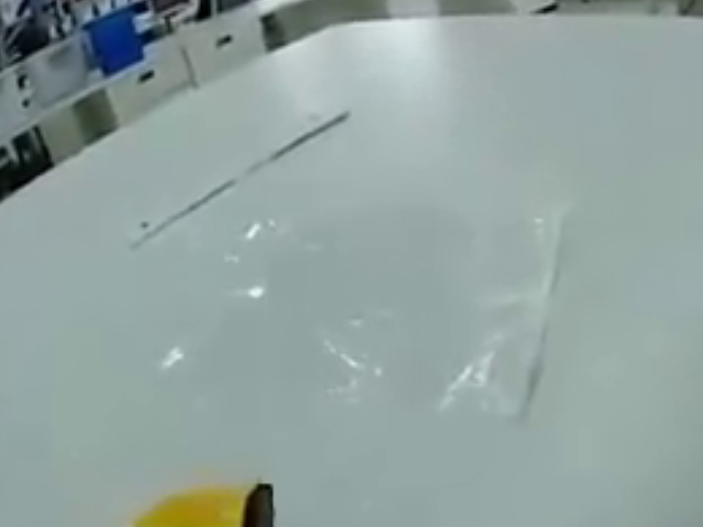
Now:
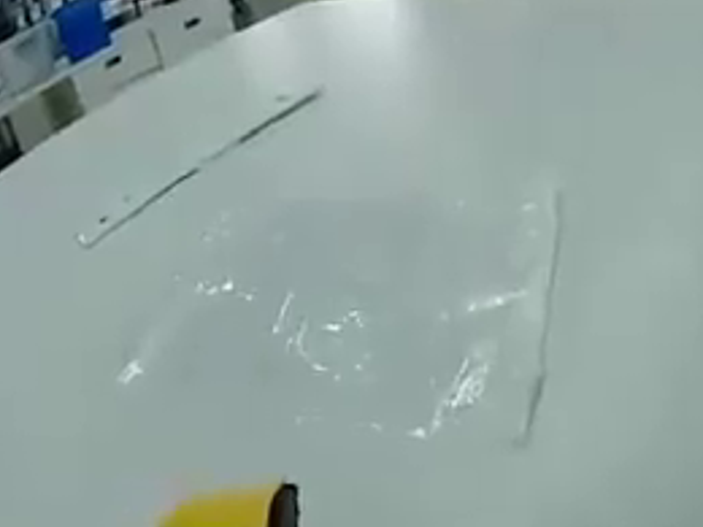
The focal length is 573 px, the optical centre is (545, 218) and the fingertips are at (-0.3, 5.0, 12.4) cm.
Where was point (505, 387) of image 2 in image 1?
[511, 382]
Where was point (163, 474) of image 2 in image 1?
[180, 465]
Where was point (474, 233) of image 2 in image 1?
[490, 243]
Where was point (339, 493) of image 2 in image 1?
[355, 482]
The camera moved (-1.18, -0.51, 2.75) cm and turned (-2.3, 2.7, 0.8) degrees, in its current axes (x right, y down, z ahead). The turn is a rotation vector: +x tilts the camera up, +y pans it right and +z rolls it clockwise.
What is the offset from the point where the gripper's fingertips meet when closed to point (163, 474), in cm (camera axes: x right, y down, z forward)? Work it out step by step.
In image 1: (180, 465)
Lens distortion: too large to triangulate
Depth by eye ≈ 19.3 cm
Right of the camera ≈ -16.9 cm
Down from the camera ≈ 11.4 cm
Offset = (right, down, depth) - fingertips = (-16.9, 11.4, 19.3) - (-0.3, 5.0, 12.4) = (-16.6, 6.4, 6.9) cm
Between the fingers? no
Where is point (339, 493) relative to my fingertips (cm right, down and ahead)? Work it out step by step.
In image 1: (355, 482)
Lens distortion: too large to triangulate
Depth by eye ≈ 18.8 cm
Right of the camera ≈ -7.8 cm
Down from the camera ≈ 10.4 cm
Offset = (right, down, depth) - fingertips = (-7.8, 10.4, 18.8) - (-0.3, 5.0, 12.4) = (-7.5, 5.4, 6.4) cm
Between the fingers? no
